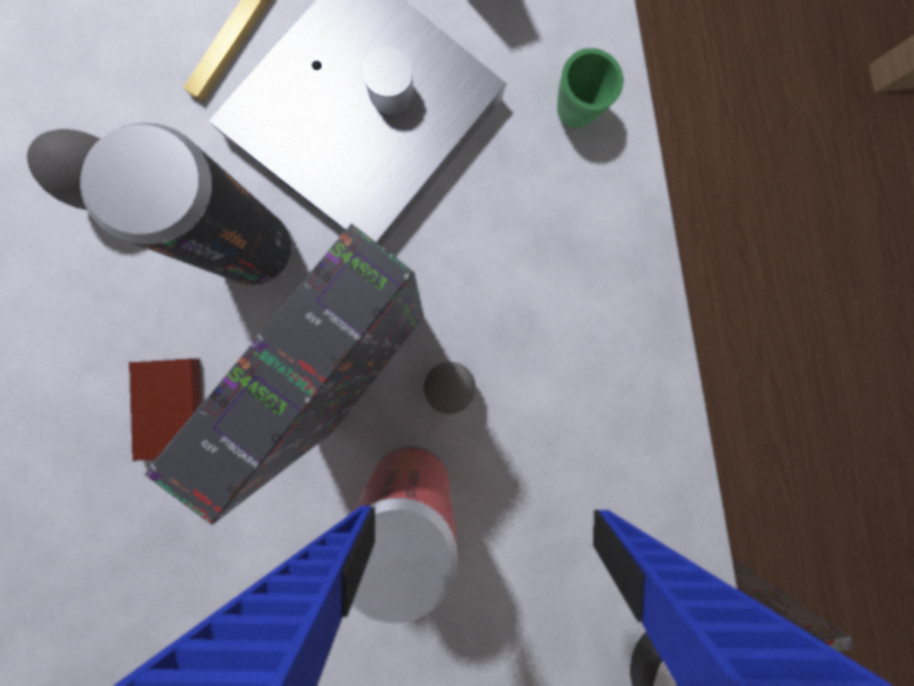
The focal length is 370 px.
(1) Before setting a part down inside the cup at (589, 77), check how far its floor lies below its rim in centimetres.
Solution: 3.5 cm
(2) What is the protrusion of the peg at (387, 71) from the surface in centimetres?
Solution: 2.2 cm
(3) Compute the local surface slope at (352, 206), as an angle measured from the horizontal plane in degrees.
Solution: 0°
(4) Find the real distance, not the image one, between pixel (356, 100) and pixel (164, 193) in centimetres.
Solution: 17.9 cm
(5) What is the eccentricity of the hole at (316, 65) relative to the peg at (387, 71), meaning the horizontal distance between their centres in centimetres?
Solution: 6.4 cm
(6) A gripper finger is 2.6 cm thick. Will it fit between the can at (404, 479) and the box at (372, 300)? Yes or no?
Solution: Yes
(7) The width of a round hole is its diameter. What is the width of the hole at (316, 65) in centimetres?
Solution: 1.0 cm
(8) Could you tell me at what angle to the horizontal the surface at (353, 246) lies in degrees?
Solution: 0°
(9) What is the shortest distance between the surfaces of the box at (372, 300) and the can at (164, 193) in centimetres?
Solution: 8.5 cm
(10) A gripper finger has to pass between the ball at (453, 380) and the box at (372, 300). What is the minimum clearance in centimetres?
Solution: 3.2 cm
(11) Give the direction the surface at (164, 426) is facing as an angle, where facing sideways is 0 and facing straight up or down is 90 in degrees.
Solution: 90°
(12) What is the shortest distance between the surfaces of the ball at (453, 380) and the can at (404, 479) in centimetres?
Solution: 3.6 cm
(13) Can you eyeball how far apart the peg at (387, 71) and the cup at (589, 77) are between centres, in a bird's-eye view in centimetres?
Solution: 16.6 cm
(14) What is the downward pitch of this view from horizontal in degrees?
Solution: 86°
